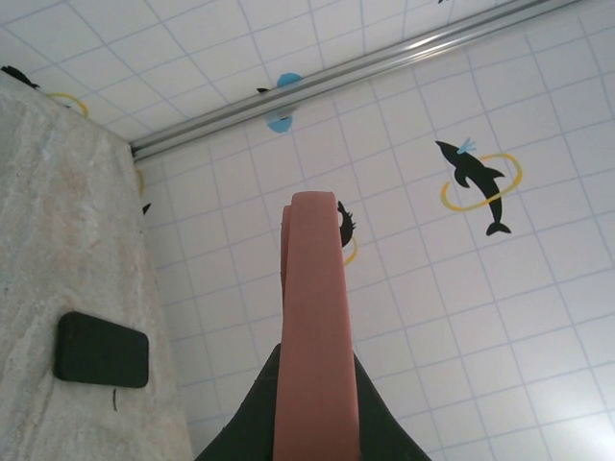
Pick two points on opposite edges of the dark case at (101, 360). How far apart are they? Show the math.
Actual size ≈ 7.5 cm
Edge pixels: (99, 384), (106, 320)
Size in the image = √((106 - 99)² + (384 - 320)²) = 64 px
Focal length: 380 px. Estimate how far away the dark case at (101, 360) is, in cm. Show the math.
Depth = focal length · actual size / size in the image = 380 · 7.5 / 64 = 44.5 cm
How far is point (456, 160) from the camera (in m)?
0.63
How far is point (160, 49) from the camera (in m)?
0.51
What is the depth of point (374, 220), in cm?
64.6
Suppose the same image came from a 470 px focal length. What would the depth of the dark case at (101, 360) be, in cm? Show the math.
Depth = focal length · actual size / size in the image = 470 · 7.5 / 64 = 55.1 cm
